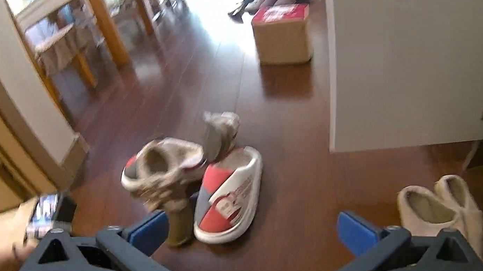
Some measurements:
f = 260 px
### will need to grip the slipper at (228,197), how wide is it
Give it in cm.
12.7 cm.

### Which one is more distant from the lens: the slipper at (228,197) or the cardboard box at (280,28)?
The cardboard box.

